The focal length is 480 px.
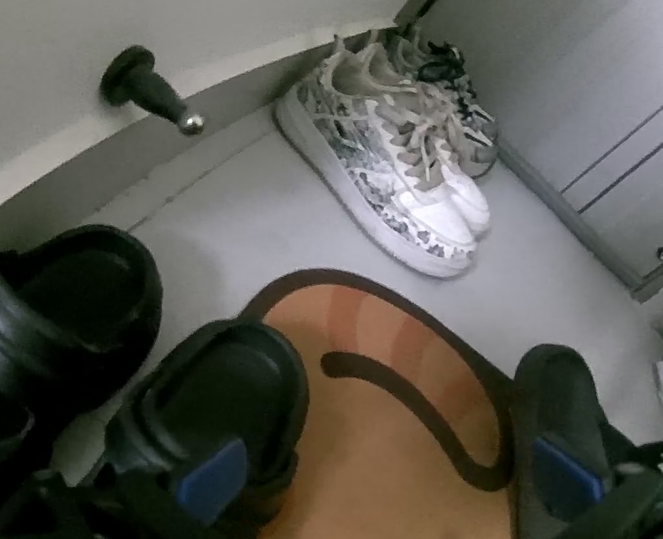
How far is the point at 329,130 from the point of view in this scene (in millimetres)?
504

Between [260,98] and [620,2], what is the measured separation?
25.20 inches

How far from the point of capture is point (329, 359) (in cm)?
38.1

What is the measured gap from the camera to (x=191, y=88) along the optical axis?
1.202 ft

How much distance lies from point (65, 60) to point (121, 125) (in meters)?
0.09

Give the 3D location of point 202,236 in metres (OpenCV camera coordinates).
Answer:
(-0.109, -0.030, 0.396)

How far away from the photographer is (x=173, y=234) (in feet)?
1.25

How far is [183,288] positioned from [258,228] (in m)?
0.10

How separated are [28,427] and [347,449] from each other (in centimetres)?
23.1

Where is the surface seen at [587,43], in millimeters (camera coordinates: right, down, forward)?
(434, -420, 695)

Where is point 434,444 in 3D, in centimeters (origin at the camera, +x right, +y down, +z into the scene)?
(8.5, 14.7, 37.9)

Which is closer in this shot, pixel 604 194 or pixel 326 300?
pixel 326 300

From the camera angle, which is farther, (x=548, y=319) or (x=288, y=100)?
(x=548, y=319)

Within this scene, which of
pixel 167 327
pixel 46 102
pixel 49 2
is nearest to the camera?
pixel 49 2

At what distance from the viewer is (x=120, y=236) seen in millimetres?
287

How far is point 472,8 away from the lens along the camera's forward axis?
75.6 cm

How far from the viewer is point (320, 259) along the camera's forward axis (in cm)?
45.1

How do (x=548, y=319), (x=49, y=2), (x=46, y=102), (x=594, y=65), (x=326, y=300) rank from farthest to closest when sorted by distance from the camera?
(x=594, y=65) > (x=548, y=319) > (x=326, y=300) > (x=46, y=102) > (x=49, y=2)

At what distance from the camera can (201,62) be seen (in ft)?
1.22

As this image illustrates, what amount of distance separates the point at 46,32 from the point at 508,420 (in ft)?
1.62

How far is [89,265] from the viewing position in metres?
0.28

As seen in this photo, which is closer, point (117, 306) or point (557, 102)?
point (117, 306)

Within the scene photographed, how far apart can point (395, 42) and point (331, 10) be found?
0.442ft
